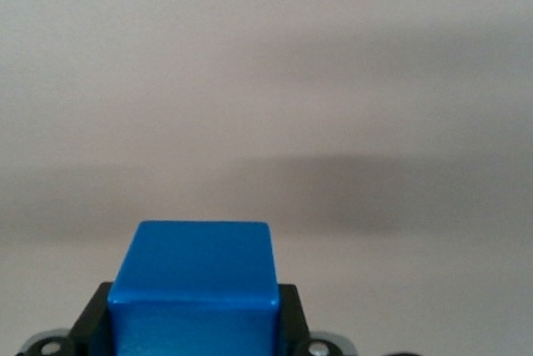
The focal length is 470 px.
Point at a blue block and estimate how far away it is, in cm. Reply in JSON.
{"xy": [193, 317], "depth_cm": 13.4}
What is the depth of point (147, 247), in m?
0.161
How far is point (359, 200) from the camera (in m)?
0.325
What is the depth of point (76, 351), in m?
0.114
